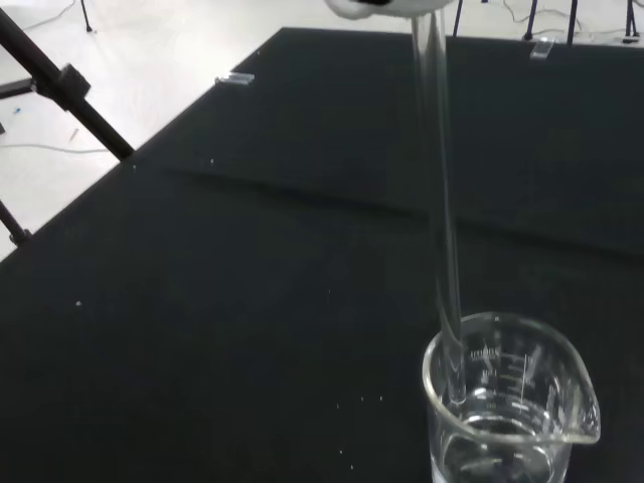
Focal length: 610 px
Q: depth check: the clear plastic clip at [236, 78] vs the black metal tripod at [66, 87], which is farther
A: clear plastic clip
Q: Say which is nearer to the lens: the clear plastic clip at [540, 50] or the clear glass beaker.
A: clear glass beaker
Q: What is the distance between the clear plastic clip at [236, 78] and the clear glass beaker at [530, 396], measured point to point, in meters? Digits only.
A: 0.549
